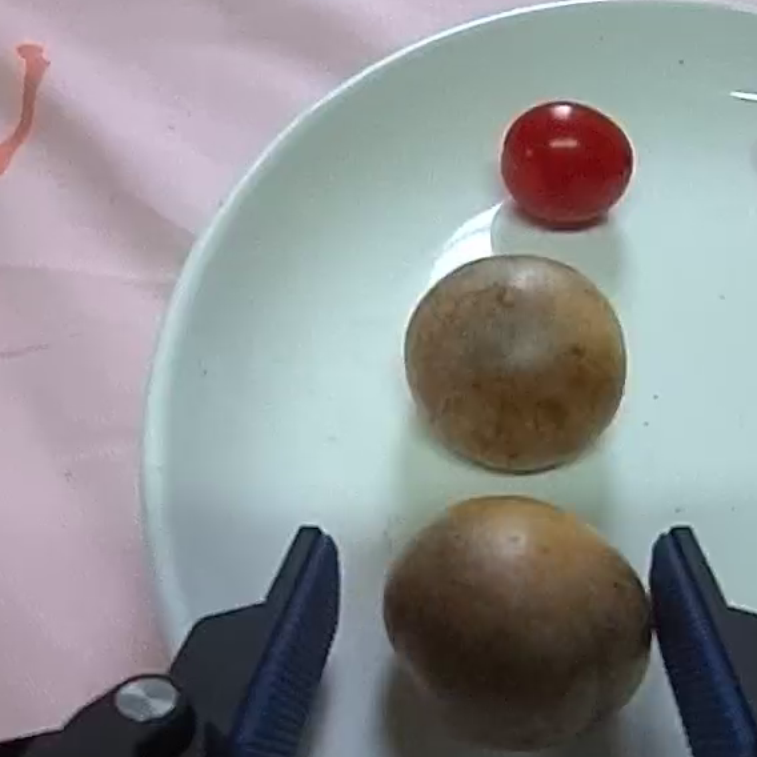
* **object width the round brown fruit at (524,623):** 32 mm
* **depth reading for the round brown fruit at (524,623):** 98 mm
